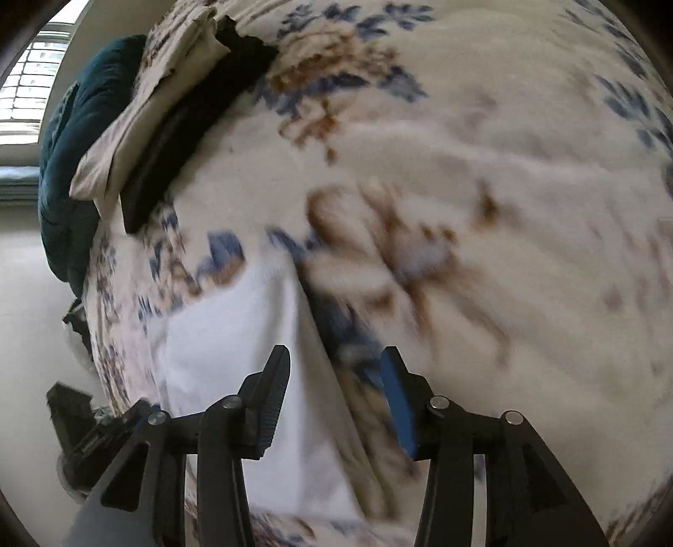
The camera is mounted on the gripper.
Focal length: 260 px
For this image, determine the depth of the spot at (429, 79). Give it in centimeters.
13.3

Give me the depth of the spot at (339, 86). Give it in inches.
6.6

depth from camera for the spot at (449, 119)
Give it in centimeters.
13.1

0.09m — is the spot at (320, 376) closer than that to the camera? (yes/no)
No

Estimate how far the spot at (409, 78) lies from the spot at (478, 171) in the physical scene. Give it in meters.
0.092

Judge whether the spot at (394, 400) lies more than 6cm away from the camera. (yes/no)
Yes

